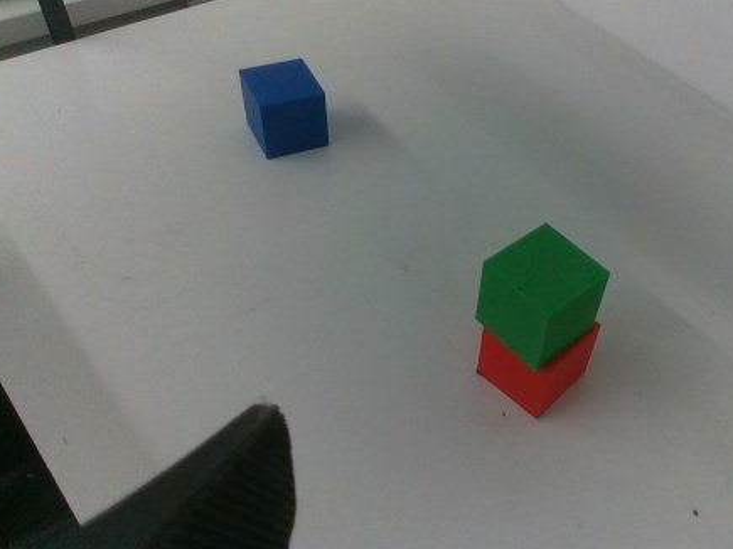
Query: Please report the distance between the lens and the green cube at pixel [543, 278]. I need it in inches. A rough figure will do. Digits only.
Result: 16
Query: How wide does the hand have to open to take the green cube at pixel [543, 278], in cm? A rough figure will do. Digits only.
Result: 7
